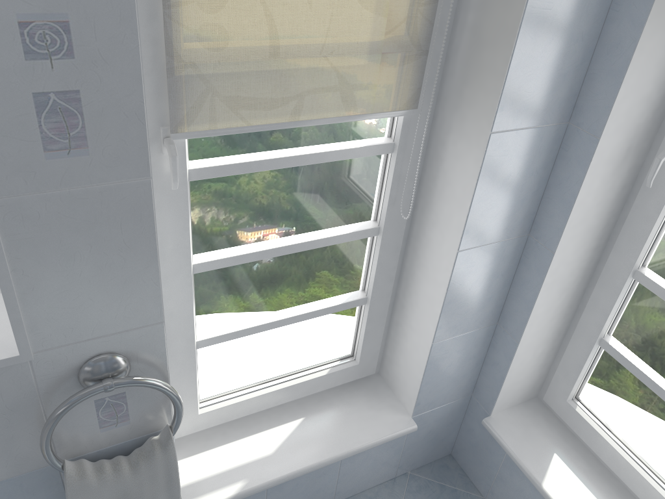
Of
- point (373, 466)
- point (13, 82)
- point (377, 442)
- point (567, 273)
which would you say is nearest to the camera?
point (13, 82)

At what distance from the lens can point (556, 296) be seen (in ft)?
5.51

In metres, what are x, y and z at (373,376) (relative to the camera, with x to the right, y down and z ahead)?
(0.14, 0.44, 2.01)

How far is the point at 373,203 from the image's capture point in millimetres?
1554

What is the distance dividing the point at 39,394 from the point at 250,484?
2.34ft

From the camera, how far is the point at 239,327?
5.18 feet

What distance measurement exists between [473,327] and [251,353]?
0.67 metres

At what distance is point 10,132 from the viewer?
85 centimetres

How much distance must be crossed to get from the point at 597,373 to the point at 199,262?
4.06 ft

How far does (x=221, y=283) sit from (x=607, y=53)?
1.06 m

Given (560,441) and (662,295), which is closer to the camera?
(662,295)

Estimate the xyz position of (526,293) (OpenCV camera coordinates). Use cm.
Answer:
(56, 13, 166)

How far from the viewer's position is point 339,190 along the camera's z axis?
1472 millimetres

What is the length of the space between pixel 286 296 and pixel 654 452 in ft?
3.70

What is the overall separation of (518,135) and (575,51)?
216 mm

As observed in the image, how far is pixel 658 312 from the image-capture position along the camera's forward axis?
5.03 feet

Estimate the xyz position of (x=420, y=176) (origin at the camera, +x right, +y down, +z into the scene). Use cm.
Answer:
(24, -20, 159)

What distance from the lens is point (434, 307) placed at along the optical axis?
5.39 ft

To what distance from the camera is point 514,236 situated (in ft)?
5.20

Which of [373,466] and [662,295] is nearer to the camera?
[662,295]

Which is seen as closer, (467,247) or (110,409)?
(110,409)

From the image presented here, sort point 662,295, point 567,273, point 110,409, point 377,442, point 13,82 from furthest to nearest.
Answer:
point 377,442 → point 567,273 → point 662,295 → point 110,409 → point 13,82

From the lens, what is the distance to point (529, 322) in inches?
66.5
